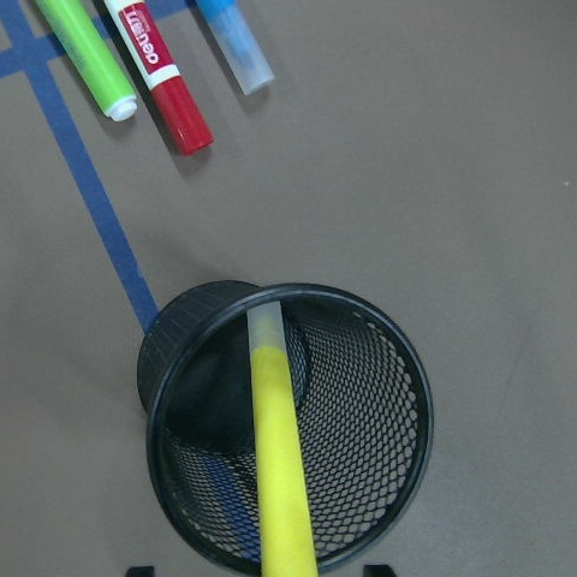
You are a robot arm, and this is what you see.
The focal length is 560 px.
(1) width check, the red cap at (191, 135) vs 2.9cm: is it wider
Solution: Nope.
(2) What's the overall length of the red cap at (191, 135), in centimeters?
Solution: 3.1cm.
